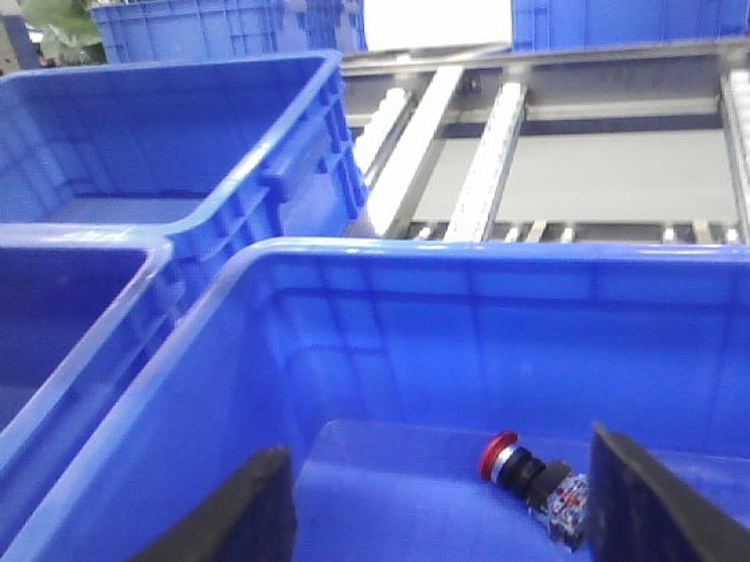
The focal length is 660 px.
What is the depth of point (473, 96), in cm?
100.3
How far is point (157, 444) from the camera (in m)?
0.328
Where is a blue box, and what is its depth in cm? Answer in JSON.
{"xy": [545, 23], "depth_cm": 127.0}
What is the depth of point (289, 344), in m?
0.443
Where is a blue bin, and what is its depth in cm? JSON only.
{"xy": [219, 157], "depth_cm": 76.5}
